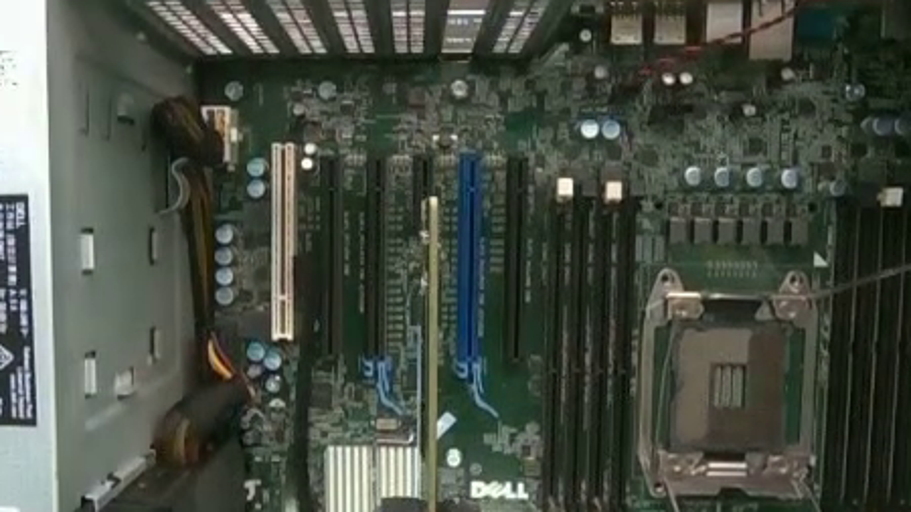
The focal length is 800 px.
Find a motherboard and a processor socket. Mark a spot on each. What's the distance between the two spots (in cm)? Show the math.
Motherboard: at (604, 292), depth ≈ 35.3 cm
Processor socket: at (729, 359), depth ≈ 35.2 cm
Gap in the image plane ≈ 6.3 cm
Depth gap = 35.3 − 35.2 = 0.1 cm
Straight-line distance = √(gap in the image plane² + depth gap²) = √(6.3² + 0.1²) = 6.3 cm
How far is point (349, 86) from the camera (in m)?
0.355
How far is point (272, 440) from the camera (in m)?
0.369
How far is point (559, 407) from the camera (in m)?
0.358
